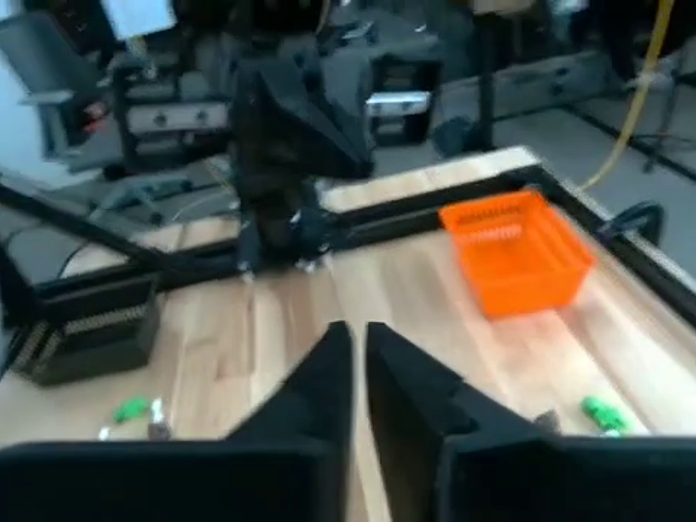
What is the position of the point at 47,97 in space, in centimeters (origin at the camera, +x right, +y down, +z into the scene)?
(-149.4, -81.0, 222.2)

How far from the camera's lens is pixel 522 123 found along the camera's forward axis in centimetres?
288.4

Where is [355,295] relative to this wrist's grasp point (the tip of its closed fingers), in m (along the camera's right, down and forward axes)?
(0.005, 0.022, 0.447)

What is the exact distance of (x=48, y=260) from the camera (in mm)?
2293

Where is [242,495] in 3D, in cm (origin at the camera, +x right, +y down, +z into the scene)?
(-0.8, 1.7, 3.4)

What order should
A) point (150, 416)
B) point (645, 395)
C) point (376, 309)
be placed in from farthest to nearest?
point (376, 309) → point (150, 416) → point (645, 395)

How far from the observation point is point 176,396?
0.472 metres

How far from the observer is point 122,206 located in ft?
9.146

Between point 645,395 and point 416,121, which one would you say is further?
point 645,395

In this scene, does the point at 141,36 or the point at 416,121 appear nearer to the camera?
the point at 416,121

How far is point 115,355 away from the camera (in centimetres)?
49.5

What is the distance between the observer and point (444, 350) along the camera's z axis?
0.467m

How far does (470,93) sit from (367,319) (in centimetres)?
312.9

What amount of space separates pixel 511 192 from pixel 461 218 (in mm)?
133

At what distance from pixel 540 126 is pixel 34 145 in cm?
309.9

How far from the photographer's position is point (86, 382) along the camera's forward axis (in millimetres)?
507

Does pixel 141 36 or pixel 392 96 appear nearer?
pixel 392 96

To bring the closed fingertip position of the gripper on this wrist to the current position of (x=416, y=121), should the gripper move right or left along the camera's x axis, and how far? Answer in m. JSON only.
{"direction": "right", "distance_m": 0.039}

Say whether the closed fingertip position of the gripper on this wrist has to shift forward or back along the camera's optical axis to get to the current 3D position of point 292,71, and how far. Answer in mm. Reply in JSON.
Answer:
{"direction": "forward", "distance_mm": 119}

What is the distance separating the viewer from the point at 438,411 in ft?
0.214

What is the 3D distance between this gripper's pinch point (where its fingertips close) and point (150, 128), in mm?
175

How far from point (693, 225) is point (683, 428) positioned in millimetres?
1860

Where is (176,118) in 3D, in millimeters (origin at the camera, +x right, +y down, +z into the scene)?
(-86, -71, 228)

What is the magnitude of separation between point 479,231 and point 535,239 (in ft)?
0.211

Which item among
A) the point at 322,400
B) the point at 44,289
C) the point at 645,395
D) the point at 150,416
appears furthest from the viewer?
the point at 44,289

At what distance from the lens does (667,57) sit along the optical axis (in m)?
2.470

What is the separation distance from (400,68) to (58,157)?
269.3 cm
